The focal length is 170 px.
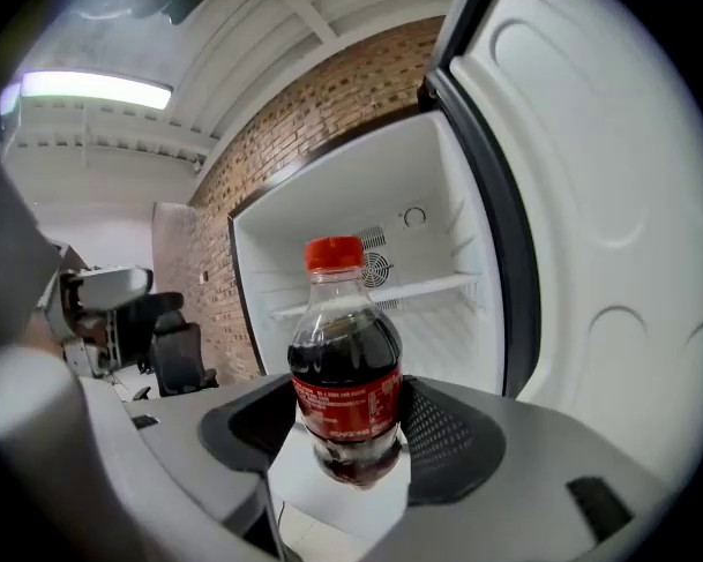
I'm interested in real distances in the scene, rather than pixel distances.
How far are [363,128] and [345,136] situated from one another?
25 millimetres

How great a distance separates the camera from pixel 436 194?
31.0cm

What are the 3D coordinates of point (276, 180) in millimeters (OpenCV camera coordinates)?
(-118, -160, 241)

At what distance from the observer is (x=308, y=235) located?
0.44 metres

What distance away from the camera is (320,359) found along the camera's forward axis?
0.08 metres

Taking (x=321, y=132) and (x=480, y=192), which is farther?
(x=321, y=132)

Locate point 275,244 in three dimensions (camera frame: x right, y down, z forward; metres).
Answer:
(-0.175, -0.086, 0.377)

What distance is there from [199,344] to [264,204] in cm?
159.0

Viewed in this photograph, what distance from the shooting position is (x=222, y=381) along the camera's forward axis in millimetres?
1636

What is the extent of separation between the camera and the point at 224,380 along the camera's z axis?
5.234 ft

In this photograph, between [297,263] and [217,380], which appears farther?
[217,380]

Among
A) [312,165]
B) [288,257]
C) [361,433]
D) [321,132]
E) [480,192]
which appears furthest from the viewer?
[321,132]

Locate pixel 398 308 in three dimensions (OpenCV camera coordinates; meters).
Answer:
(0.112, 0.065, 0.399)

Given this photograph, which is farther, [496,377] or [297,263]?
[297,263]

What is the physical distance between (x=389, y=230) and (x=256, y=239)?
11.52 inches

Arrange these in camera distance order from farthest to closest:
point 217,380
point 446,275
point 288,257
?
point 217,380
point 288,257
point 446,275

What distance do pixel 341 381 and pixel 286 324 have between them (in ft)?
1.07

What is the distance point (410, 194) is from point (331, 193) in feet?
0.52

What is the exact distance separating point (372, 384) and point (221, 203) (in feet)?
5.73

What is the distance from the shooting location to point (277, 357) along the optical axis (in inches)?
12.71

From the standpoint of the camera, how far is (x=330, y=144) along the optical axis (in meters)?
0.20

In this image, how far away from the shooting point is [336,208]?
0.34 metres

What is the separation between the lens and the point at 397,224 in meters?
0.38
